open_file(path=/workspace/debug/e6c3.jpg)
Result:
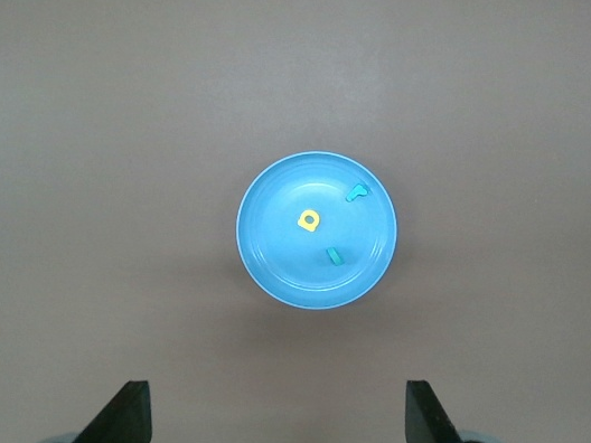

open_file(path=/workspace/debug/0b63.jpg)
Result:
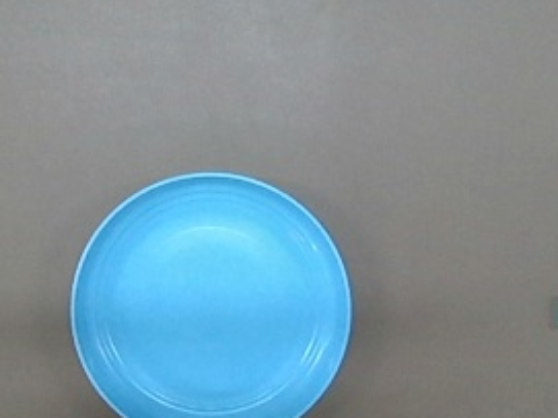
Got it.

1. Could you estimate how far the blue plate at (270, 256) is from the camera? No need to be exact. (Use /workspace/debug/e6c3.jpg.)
Its depth is about 55 cm.
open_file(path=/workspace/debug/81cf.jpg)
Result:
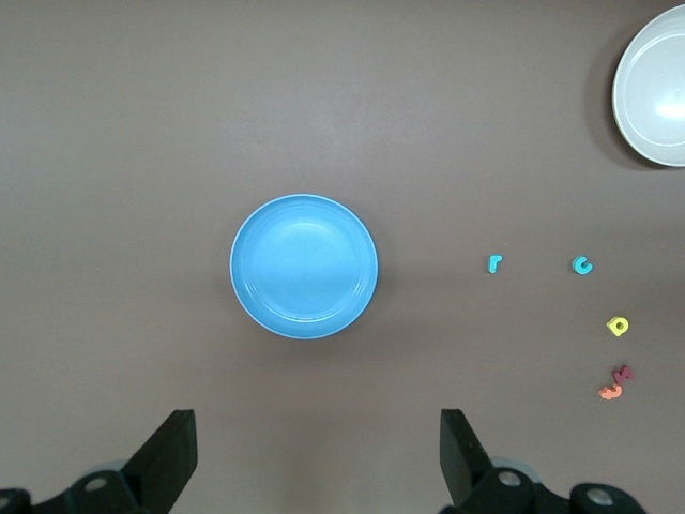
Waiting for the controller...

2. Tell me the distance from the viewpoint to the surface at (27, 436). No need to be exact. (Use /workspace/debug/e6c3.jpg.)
62 cm from the camera.
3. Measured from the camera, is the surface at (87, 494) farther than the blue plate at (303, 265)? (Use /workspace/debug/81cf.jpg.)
Nope.
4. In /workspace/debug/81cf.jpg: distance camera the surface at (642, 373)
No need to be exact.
61 cm from the camera.
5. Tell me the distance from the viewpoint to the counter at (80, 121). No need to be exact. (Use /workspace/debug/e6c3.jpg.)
55 cm.
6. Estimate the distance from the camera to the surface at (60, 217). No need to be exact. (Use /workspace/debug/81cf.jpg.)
About 56 cm.
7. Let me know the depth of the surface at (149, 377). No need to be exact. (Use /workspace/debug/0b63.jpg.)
Approximately 57 cm.
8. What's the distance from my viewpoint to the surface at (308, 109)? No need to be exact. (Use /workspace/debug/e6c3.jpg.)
Roughly 54 cm.
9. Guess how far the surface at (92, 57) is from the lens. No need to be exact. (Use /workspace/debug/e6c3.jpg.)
54 cm, roughly.
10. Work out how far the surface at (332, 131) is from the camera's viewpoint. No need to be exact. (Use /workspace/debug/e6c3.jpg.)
Approximately 54 cm.
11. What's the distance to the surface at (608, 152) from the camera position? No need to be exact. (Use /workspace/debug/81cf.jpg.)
Roughly 56 cm.
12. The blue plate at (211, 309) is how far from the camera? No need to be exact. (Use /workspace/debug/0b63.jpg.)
I'd estimate 58 cm.
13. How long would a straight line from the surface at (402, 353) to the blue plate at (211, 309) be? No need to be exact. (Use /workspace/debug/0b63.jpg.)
roughly 15 cm
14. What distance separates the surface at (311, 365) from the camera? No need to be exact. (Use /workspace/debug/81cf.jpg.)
60 cm.
